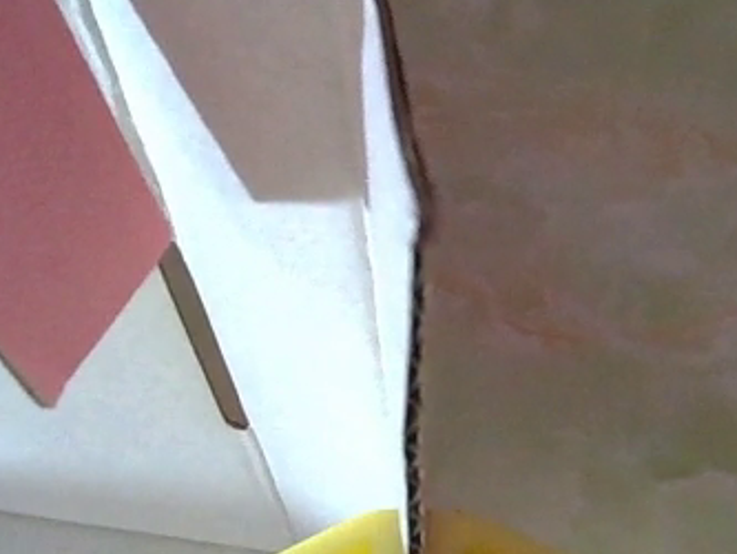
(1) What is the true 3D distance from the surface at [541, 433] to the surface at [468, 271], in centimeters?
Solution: That's roughly 3.4 cm.
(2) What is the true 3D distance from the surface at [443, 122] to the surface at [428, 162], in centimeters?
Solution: That's roughly 0.9 cm.
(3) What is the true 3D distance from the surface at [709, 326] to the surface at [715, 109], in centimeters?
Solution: That's roughly 4.1 cm.
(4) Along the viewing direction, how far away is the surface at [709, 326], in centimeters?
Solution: About 15.5 cm.
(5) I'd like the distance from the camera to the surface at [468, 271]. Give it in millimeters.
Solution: Close to 170 mm.
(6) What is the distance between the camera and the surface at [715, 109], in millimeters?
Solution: Depth: 159 mm.
